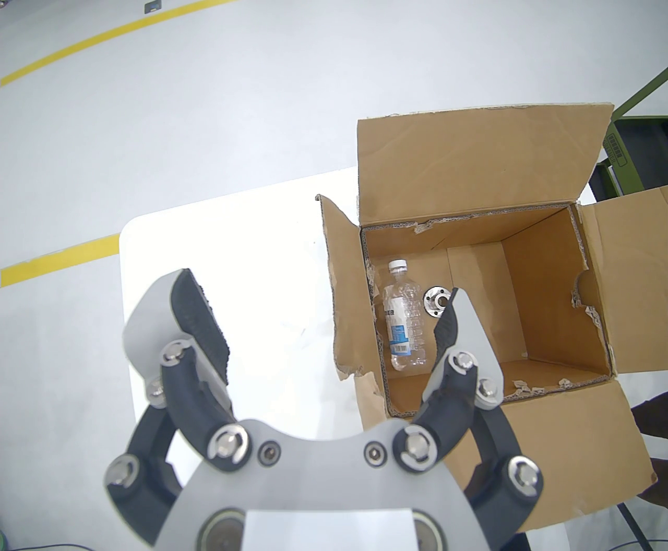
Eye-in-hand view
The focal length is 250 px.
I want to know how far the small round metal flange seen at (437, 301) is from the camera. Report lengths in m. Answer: 0.457m
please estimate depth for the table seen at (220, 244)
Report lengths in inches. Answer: 19.3in
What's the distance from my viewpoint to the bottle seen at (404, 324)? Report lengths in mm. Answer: 408mm
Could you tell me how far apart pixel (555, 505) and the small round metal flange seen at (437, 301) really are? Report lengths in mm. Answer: 304mm
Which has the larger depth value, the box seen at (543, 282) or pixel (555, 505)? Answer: The box seen at (543, 282)
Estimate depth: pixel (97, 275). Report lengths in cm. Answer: 111.6cm
